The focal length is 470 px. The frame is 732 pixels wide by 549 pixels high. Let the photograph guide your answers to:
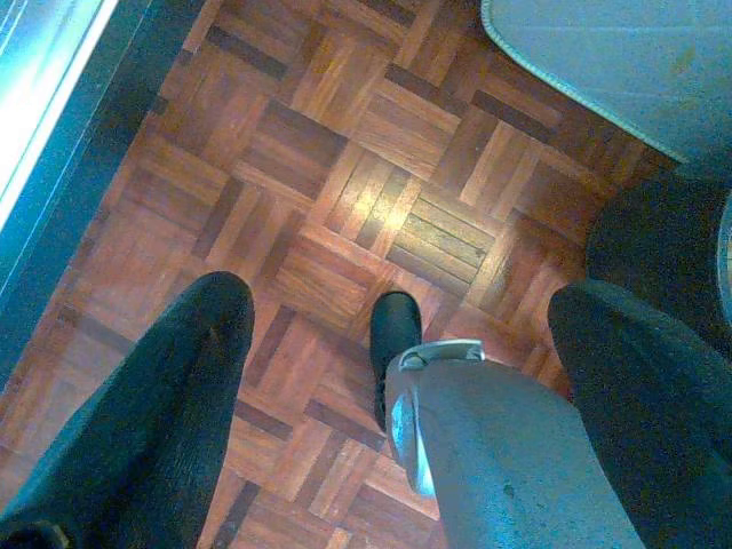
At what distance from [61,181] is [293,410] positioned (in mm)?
407

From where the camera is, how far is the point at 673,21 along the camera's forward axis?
0.418m

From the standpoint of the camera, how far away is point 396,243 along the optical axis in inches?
25.36

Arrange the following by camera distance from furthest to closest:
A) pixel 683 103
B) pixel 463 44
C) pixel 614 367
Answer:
pixel 463 44
pixel 683 103
pixel 614 367

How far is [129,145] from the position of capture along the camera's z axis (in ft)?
2.064

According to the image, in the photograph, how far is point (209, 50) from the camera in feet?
2.068

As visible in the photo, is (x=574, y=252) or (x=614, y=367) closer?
(x=614, y=367)

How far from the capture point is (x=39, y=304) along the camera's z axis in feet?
2.030

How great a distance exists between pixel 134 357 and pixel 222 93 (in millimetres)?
643

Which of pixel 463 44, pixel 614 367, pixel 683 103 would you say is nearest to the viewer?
pixel 614 367

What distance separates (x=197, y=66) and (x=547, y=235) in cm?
53.2

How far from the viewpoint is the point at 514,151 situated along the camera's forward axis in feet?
2.088

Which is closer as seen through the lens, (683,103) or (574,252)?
(683,103)

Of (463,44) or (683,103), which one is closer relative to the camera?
(683,103)

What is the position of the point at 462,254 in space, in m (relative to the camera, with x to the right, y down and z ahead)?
(0.129, -0.027, 0.646)

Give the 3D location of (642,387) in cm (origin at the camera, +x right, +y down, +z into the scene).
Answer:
(4.2, 1.7, 7.1)

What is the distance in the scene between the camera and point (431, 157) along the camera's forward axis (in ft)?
2.093

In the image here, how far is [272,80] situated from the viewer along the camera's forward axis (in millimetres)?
633

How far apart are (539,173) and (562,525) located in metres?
0.587

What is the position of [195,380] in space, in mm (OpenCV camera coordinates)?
(-25, 15, 68)

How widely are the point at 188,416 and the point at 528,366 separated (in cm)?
64.7

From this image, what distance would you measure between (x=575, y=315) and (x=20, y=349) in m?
0.747

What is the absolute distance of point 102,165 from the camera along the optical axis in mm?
599
